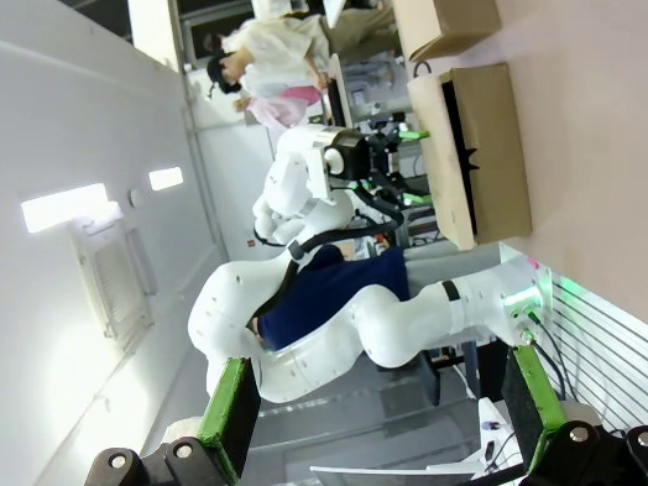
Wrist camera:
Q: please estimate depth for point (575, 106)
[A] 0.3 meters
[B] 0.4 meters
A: B
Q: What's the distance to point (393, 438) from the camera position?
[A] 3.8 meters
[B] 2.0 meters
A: A
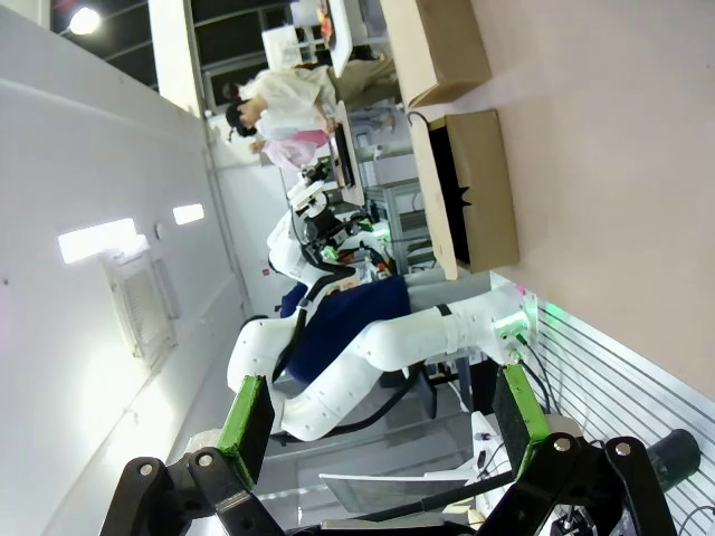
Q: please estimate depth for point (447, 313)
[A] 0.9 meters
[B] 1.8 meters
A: A
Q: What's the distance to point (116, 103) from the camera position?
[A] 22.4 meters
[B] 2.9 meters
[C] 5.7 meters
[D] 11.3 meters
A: B
